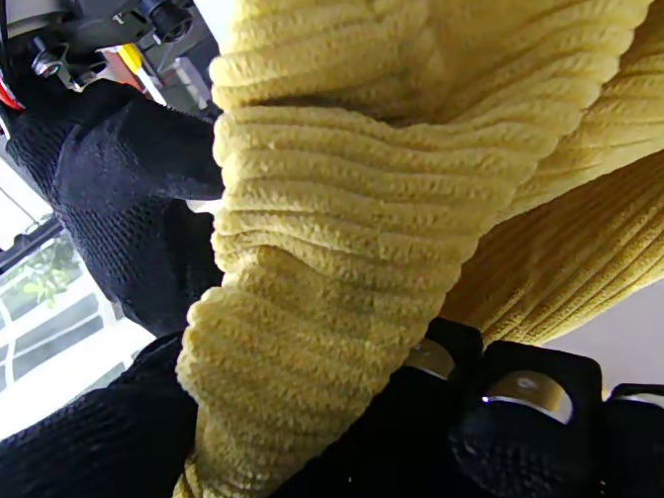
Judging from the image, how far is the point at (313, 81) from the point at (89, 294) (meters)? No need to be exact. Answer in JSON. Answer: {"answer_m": 1.00}
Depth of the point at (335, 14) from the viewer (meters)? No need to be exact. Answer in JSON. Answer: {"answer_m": 0.09}
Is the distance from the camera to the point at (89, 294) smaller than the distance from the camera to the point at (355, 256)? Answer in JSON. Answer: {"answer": false}
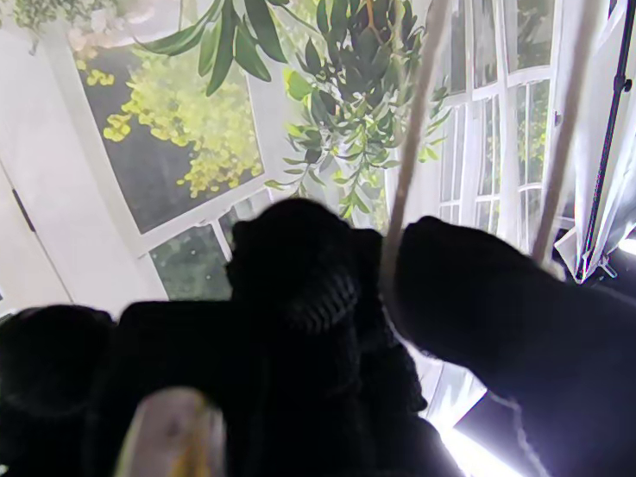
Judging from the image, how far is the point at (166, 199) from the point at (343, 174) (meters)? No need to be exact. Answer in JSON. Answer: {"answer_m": 0.28}
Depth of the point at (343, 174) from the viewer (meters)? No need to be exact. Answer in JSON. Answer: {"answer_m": 0.68}
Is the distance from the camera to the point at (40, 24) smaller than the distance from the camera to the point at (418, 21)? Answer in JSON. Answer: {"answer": true}
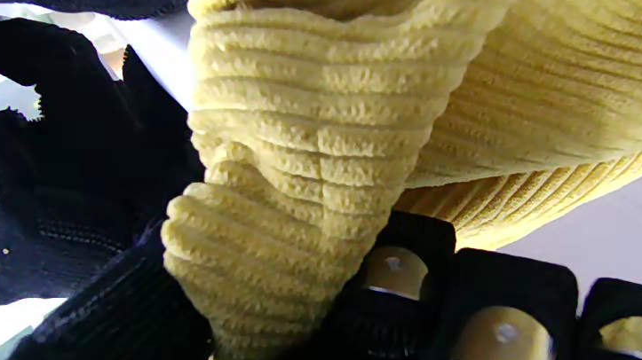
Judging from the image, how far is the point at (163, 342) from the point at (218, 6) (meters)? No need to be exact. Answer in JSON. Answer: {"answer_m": 0.06}
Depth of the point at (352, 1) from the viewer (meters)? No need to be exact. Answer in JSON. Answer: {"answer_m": 0.09}
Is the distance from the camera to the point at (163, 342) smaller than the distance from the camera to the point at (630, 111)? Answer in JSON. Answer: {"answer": true}
